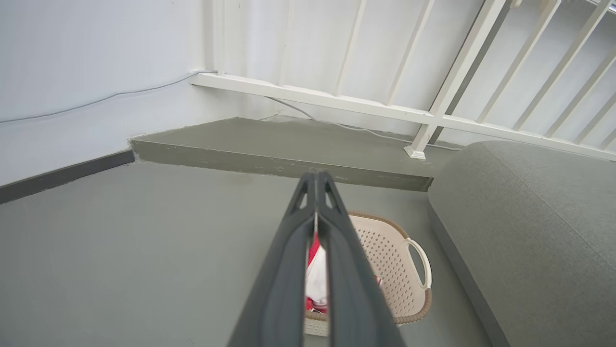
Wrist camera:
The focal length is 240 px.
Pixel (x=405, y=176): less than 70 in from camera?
Yes
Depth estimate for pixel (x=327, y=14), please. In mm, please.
875 mm
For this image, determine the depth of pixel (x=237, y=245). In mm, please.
577 mm
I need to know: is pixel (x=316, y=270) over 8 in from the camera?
Yes
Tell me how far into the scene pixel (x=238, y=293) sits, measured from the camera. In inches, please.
19.2 in
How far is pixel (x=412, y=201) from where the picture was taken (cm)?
84.8 cm
